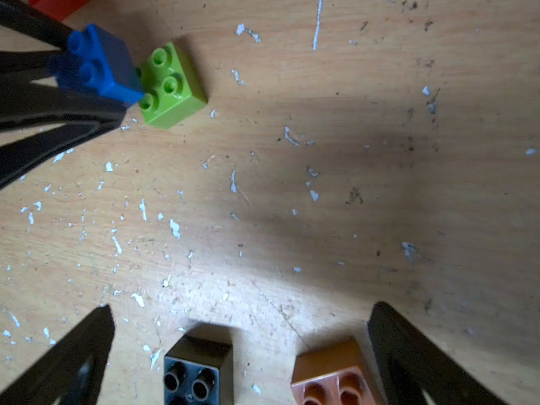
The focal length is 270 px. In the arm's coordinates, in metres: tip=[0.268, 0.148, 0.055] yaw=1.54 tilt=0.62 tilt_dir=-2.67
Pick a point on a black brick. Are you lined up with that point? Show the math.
Black brick: pixel (199, 369)
Where the gripper would land, going straight down: (265, 275)
Offset right in the image ≈ -0.029 m
Offset up in the image ≈ -0.040 m
Image right, in the arm's axes = (cos(yaw), sin(yaw)) = (cos(1.54), sin(1.54)) = (0.031, 1.000)
Image up, in the arm's axes = (-sin(yaw), cos(yaw)) = (-1.000, 0.031)
Move = offset right · image right + offset up · image up = -0.029 · (0.031, 1.000) + (-0.040) · (-1.000, 0.031) = (0.039, -0.030) m
Goal = tip + move = (0.268, 0.148) + (0.039, -0.030) = (0.307, 0.118) m
Distance to move = √(0.039² + (-0.030)²) = 0.049 m
Lined up (within 0.02 m)? 0.049 ≥ 0.02, so no
